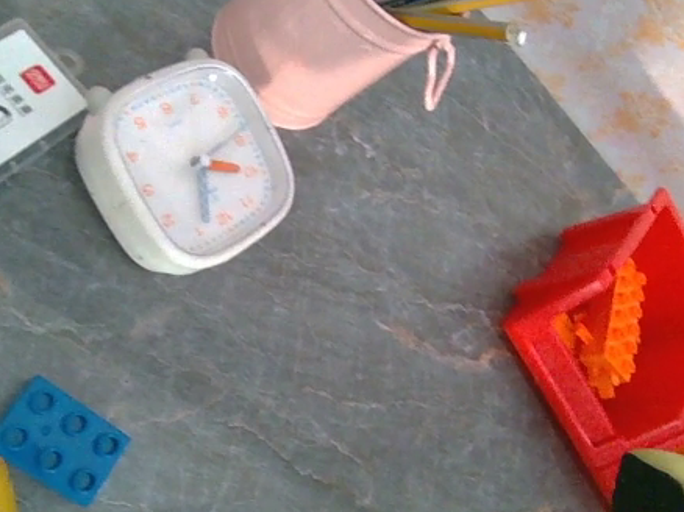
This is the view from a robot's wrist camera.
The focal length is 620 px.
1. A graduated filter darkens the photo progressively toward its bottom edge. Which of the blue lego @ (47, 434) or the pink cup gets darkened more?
the blue lego
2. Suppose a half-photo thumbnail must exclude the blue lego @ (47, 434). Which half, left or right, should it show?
right
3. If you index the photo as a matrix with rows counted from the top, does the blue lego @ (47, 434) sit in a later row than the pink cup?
yes
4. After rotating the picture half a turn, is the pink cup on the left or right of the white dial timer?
left
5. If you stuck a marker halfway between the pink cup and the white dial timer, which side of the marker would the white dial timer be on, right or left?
left
